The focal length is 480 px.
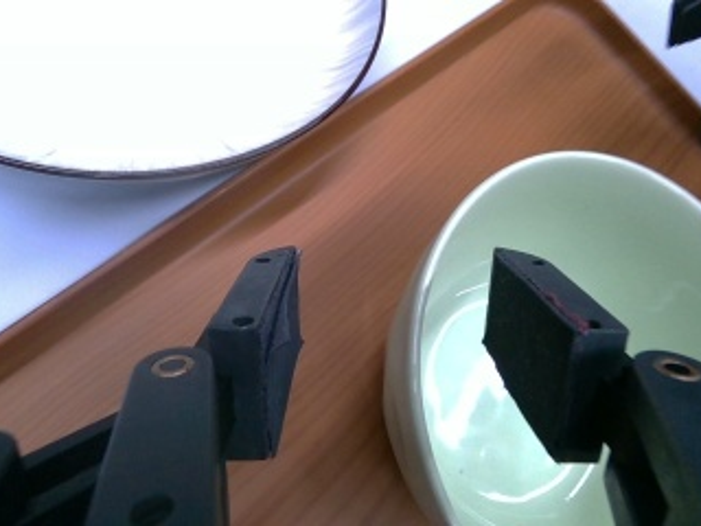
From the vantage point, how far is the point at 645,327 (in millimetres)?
199

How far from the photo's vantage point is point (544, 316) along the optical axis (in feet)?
0.269

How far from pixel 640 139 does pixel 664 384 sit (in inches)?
10.70

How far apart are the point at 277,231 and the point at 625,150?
214 mm

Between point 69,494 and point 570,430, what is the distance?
2.95 inches

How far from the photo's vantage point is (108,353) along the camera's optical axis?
0.529ft

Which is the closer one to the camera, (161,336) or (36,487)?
(36,487)

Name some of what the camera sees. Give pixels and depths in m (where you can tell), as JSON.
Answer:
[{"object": "white plate", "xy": [101, 75]}, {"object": "tray", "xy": [345, 198], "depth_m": 0.224}]

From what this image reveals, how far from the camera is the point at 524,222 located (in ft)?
0.615

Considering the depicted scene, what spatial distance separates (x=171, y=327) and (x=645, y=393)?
0.500 feet

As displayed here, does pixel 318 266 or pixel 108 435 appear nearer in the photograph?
pixel 108 435

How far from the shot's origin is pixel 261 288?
86mm

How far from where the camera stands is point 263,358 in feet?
0.251

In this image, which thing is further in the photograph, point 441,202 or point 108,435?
point 441,202

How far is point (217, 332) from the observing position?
7.3 centimetres

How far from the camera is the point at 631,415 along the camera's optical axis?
0.220ft

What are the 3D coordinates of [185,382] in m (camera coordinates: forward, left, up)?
(0.065, 0.023, -0.016)

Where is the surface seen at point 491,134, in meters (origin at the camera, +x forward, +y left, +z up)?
(0.261, -0.077, 0.070)
